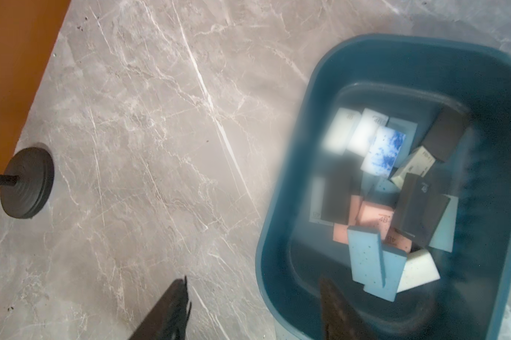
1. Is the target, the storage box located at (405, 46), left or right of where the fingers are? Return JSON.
{"result": "right"}
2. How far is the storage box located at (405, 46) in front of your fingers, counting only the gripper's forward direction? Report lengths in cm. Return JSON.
{"result_cm": 16.6}
